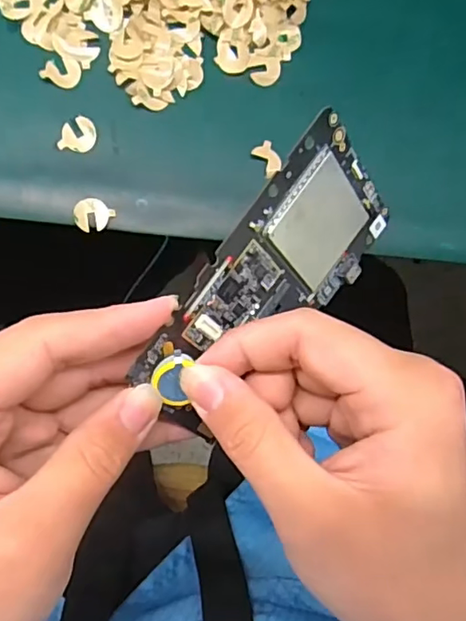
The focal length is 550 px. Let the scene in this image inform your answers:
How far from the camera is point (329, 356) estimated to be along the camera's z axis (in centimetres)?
17.9

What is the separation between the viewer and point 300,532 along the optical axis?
0.559 ft

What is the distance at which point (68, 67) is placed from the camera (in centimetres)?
29.5

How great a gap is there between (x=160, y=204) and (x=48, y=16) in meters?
0.113

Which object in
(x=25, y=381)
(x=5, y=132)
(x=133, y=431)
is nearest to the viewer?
(x=25, y=381)

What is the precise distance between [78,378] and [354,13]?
0.256m

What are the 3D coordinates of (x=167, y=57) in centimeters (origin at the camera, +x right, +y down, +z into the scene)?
(-3.5, -13.1, 30.0)

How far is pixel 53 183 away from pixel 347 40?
0.177 metres

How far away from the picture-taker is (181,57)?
0.979ft

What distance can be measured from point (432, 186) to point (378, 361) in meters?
0.170

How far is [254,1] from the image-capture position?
0.305 m

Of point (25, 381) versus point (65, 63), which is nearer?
point (25, 381)

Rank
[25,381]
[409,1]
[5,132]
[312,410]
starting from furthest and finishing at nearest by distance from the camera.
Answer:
1. [409,1]
2. [5,132]
3. [312,410]
4. [25,381]

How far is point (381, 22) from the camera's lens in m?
0.321

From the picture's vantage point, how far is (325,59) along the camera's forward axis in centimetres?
31.3

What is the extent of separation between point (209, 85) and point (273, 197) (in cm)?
13.1

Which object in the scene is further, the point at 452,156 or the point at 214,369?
the point at 452,156

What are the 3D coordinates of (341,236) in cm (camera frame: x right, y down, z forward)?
(4.4, -3.0, 23.1)

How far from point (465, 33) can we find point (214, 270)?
0.761 feet

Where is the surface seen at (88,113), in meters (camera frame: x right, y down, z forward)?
(-0.075, -0.102, 0.294)

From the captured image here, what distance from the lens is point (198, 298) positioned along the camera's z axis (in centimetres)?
19.7

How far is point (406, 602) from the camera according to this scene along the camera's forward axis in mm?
168

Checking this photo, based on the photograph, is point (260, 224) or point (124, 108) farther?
point (124, 108)
